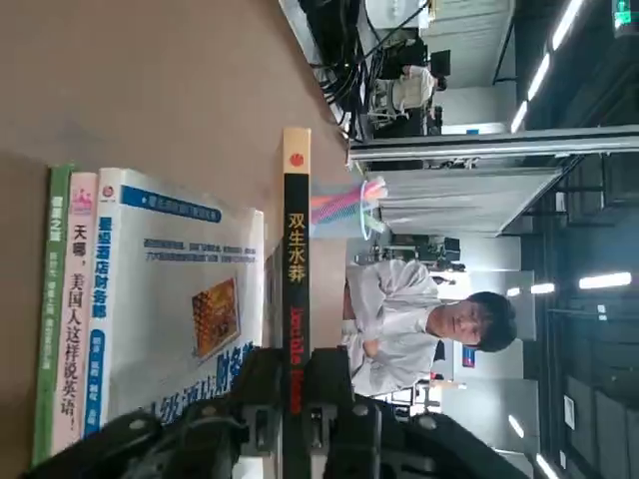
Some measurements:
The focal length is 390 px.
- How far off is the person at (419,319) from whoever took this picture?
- 1.37 metres
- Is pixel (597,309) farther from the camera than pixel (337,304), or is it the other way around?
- pixel (597,309)
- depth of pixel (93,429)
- 0.18 metres
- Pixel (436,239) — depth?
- 6.68 metres
